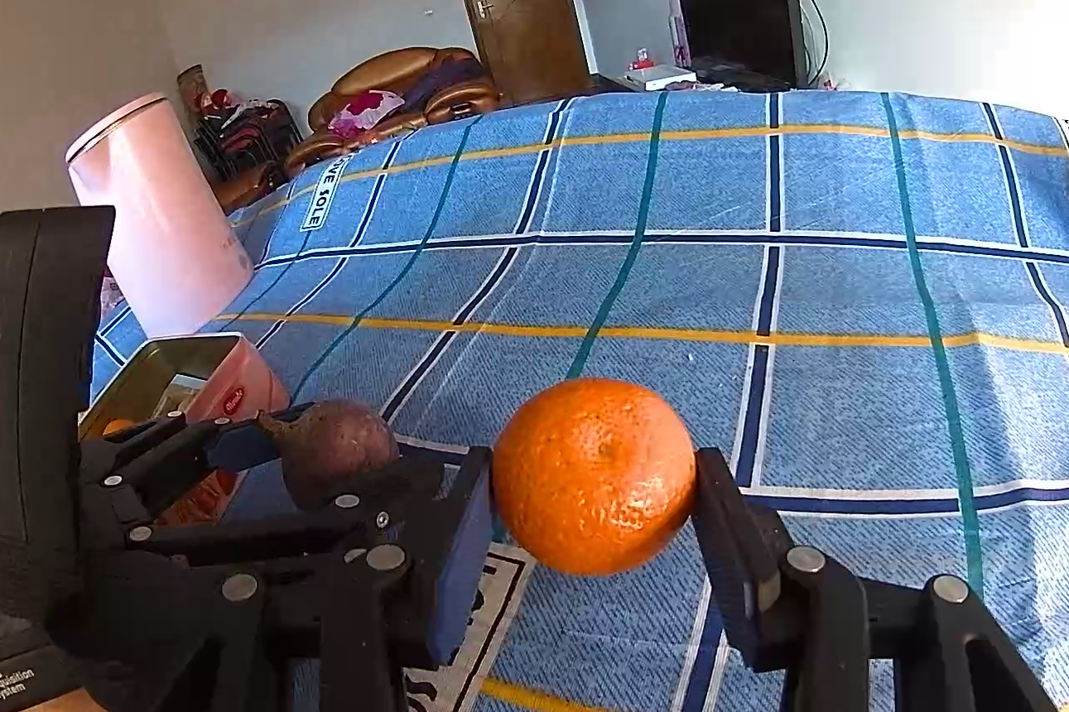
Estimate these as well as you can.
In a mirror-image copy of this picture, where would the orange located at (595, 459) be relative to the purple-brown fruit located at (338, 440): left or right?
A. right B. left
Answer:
B. left
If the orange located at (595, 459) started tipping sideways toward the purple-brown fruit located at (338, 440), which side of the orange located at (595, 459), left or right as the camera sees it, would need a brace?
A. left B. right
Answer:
A. left
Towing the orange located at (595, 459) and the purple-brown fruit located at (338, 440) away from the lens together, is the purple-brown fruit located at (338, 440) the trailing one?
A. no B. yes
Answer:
A. no
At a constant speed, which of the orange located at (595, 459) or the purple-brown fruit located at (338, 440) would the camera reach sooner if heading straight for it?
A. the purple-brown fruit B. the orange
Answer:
B. the orange
